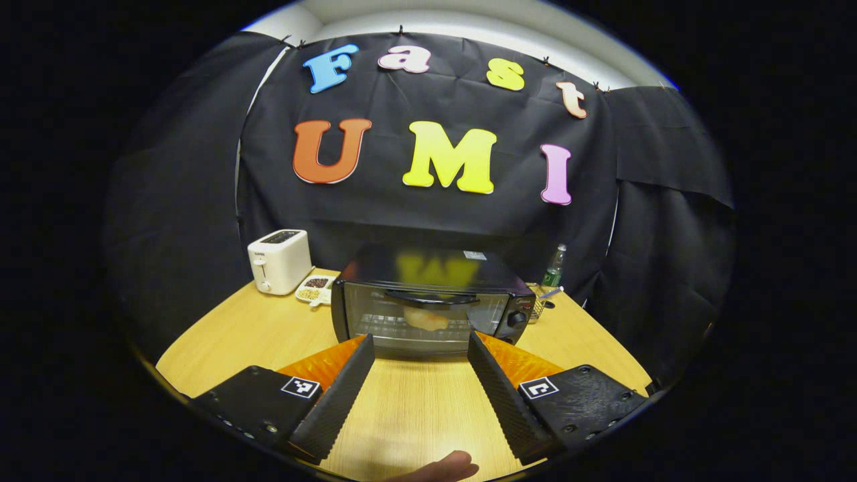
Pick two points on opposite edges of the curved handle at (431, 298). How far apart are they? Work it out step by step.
Real size ≈ 12.6 cm
Edge pixels: (386, 295), (476, 302)
Size in the image = √((476 − 386)² + (302 − 295)²) = 90 px
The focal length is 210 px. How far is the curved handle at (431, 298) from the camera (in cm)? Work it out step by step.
Distance from the camera = focal length × real size / size in the image = 210 × 12.6 / 90 = 29.4 cm
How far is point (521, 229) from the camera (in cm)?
75.5
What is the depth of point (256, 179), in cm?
60.5
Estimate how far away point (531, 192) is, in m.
0.72
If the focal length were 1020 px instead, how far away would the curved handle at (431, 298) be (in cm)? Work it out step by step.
Distance from the camera = focal length × real size / size in the image = 1020 × 12.6 / 90 = 142.8 cm
